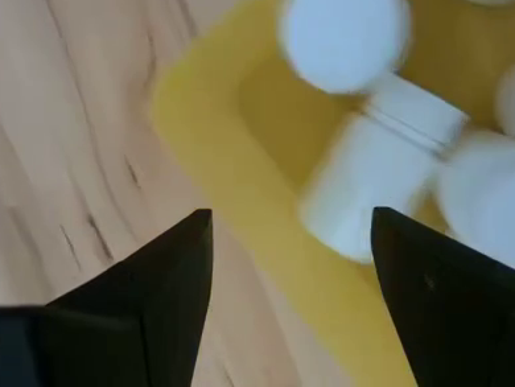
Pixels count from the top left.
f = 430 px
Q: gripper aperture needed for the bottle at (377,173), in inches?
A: 1.5 inches
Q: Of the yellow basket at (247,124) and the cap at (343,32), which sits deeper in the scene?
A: The yellow basket
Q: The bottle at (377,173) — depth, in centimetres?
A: 16.0 centimetres
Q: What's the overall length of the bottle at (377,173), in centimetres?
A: 6.9 centimetres
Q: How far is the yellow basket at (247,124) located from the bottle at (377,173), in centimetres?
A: 7.4 centimetres
